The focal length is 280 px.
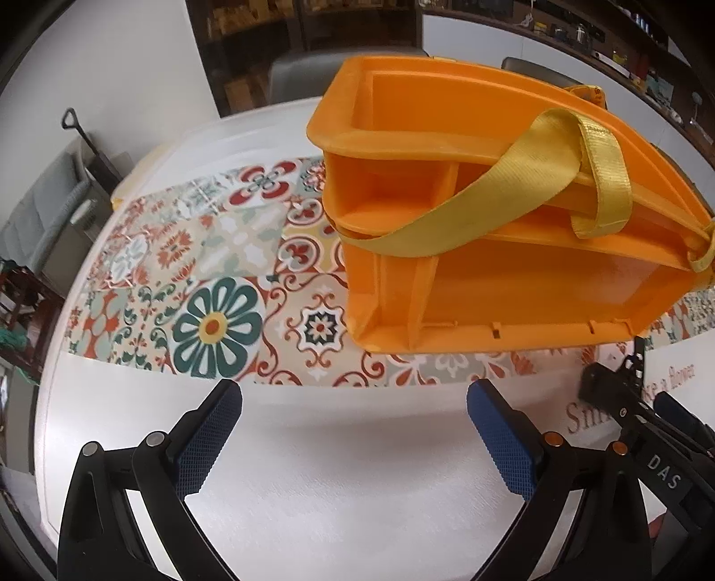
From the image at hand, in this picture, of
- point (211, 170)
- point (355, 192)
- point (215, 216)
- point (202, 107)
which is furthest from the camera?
point (202, 107)

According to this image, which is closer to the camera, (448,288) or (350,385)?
(448,288)

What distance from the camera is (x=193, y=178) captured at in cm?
34.4

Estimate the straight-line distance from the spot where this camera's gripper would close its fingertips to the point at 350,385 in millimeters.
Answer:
49

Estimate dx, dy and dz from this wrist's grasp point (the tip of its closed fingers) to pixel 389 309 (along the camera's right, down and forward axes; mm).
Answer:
(21, -32, 26)

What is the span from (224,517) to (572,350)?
0.290 metres

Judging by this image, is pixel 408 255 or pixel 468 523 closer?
pixel 408 255

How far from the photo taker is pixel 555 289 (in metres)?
0.126

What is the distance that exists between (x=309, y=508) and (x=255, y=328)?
5.36 inches

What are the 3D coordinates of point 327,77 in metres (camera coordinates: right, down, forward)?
(-0.059, -0.505, 0.456)

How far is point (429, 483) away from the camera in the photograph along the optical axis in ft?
0.453

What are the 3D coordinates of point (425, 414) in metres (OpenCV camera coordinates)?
(0.046, 0.070, 0.161)

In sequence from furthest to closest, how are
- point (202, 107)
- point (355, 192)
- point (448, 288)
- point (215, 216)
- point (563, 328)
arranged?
point (202, 107), point (215, 216), point (563, 328), point (448, 288), point (355, 192)

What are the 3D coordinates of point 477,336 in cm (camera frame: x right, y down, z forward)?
(8.2, 2.1, 16.8)

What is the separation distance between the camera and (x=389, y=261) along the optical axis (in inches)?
4.60

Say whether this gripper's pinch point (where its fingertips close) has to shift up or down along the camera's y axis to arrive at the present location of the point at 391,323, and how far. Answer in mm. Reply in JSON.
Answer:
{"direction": "up", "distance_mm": 22}

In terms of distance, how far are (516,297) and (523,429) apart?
89mm

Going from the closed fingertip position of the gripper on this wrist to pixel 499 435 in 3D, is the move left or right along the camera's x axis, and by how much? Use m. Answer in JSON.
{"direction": "right", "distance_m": 0.050}

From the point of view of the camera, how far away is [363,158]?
6.5 cm

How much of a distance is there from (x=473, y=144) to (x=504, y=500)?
0.193 meters

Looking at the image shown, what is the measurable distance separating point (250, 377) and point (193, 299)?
101 mm

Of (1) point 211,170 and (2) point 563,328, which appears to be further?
(1) point 211,170

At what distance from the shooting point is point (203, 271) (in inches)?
9.39

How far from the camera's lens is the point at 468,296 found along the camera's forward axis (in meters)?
0.140

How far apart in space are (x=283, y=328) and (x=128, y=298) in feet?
0.670

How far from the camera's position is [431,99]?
0.570 ft

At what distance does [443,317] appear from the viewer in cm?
16.5
